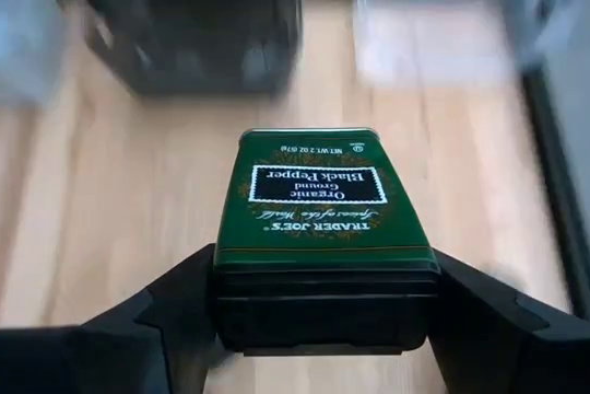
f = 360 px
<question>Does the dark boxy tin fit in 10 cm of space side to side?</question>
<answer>Yes</answer>
